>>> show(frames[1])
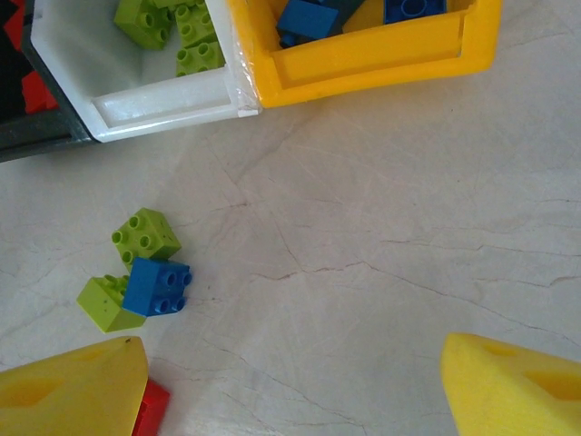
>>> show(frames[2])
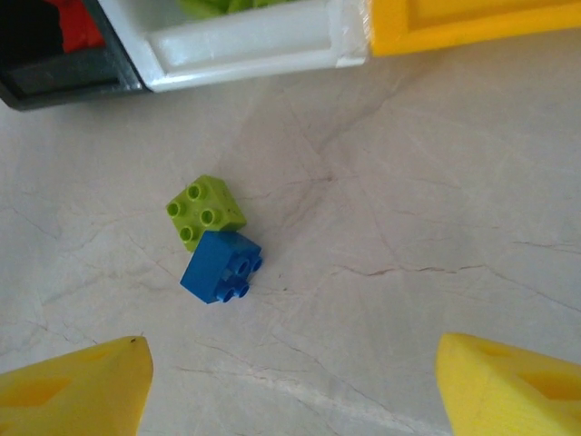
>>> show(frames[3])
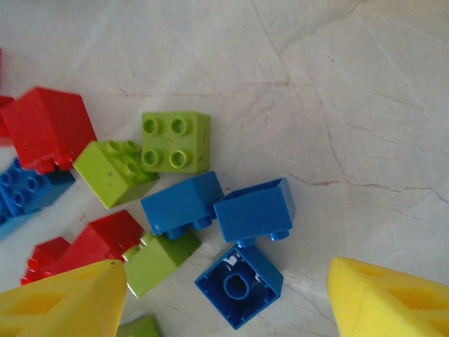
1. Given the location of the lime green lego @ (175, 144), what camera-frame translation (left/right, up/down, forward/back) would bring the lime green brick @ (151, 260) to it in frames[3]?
Right 1.1 cm, up 5.8 cm and forward 0.3 cm
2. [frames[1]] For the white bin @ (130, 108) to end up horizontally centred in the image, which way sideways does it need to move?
Right
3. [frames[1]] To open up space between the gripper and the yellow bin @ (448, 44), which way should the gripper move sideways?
Left
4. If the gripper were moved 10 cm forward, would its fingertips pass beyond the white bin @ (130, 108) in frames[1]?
No
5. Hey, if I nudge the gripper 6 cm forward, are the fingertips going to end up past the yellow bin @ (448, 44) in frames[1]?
No
